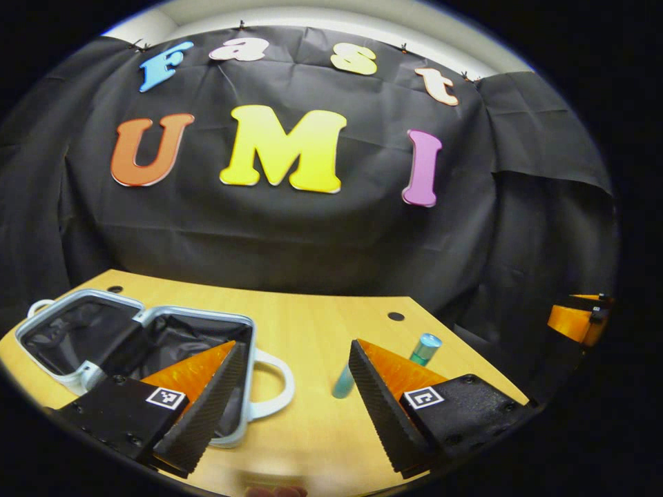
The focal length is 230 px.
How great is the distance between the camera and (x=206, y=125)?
49.1cm

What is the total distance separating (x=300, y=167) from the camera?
589 millimetres

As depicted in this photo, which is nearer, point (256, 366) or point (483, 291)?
point (256, 366)

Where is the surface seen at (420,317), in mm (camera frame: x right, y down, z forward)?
(274, 231, 597)

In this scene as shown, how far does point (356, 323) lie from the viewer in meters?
0.53

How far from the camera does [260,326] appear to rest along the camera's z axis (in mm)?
449

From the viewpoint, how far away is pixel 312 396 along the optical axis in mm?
272

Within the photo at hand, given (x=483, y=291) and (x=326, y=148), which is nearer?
(x=326, y=148)

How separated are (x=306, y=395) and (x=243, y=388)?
0.12 meters

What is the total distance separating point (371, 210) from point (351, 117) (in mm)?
352

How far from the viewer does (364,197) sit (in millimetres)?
655

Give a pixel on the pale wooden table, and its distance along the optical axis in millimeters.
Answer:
(316, 324), 500 millimeters

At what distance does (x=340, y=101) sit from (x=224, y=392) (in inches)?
31.29

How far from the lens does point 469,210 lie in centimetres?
71.7

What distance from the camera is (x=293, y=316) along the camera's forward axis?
20.49 inches

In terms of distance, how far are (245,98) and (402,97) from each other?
551 millimetres

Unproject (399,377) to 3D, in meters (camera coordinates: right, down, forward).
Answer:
(0.036, 0.070, 0.088)

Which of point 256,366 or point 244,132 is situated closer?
point 256,366
